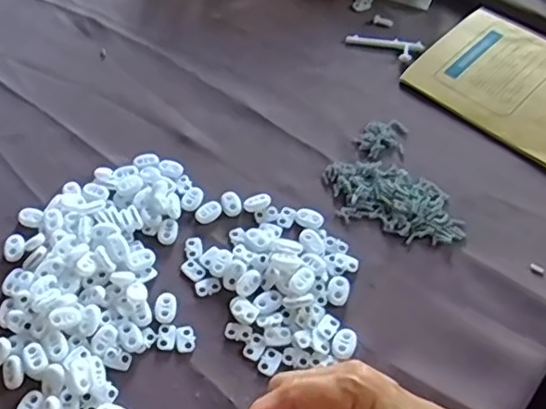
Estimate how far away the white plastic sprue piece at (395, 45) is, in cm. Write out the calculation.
Opposite edges: (344, 40), (424, 50)
Real size ≈ 8.1 cm
Size in the image = √((424 - 344)² + (50 - 40)²) = 81 px
Focal length ≈ 610 px
Distance = focal length × real size / size in the image = 610 × 8.1 / 81 = 61.0 cm
